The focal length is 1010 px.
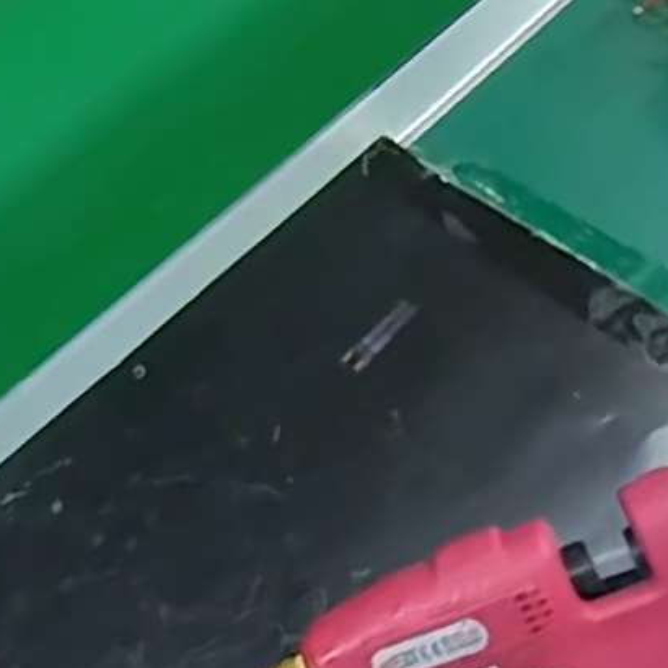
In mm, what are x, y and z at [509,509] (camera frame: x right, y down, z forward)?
(75, 75, 449)

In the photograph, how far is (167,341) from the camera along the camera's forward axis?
0.501 meters

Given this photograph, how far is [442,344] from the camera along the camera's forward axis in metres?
0.492

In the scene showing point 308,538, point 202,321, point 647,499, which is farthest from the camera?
point 202,321

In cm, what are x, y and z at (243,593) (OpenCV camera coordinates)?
(-3.9, 10.9, 43.3)

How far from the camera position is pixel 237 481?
0.457 m

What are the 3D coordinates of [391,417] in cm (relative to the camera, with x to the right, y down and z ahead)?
(2.6, 3.8, 47.2)

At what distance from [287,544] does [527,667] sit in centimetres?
12.7

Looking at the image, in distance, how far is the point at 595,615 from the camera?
34.0 centimetres

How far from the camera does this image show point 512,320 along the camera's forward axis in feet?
1.651

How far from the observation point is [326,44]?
1.099m

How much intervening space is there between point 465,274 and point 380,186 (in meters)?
0.075

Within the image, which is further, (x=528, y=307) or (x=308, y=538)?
(x=528, y=307)

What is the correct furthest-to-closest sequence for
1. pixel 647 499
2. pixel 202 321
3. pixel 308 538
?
pixel 202 321
pixel 308 538
pixel 647 499

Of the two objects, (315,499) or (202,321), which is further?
(202,321)

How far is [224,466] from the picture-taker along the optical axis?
460 mm

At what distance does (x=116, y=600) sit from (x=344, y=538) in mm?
100

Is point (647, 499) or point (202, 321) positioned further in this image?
point (202, 321)

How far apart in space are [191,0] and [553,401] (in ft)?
2.596

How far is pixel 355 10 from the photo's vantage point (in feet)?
3.502

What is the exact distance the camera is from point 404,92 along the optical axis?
59.2 centimetres

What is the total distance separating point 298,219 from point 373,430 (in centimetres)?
13.2

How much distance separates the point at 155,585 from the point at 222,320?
0.135m
